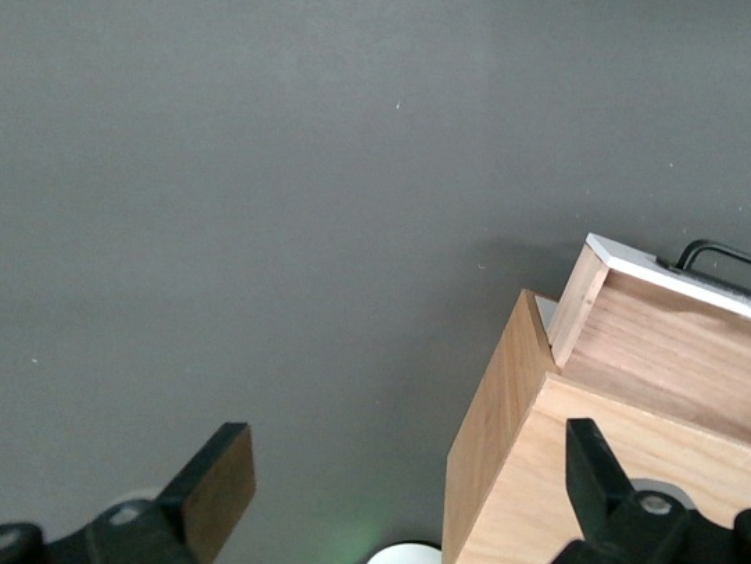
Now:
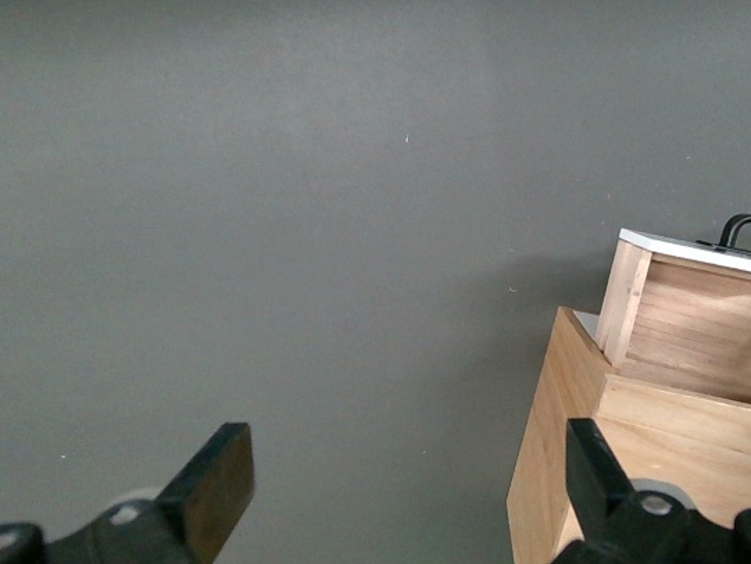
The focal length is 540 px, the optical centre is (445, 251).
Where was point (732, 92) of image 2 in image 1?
[725, 107]
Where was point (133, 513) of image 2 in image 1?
on the gripper
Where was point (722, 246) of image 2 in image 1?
[678, 268]
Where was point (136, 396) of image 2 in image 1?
[108, 316]
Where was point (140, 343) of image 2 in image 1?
[115, 267]
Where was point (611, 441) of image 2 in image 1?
[541, 431]
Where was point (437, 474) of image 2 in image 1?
[387, 424]
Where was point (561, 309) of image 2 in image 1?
[524, 292]
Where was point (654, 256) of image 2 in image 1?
[611, 270]
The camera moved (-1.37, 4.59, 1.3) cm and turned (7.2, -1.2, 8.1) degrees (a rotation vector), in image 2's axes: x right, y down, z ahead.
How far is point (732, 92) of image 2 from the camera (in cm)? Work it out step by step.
Same point in image 1: (725, 107)
Lens distortion: small
Without the rotation = (725, 107) rotated by (-7.2, 1.2, -8.1) degrees = (713, 139)
Shift in y = 139 - 92 = 47 px
Pixels from centre = 139 - 251 = -112 px
Depth = (focal length × move down - pixels from centre × move ahead) / shift = (540 × 4.59 - (-112) × 1.3) / 47 = (2478.6 - (-145.6)) / 47 = 2624.2 / 47 = 55.8 cm
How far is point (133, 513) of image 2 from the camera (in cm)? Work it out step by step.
Same point in image 1: it moves with the camera, so can't triangulate
Estimated depth ≈ 10.6 cm
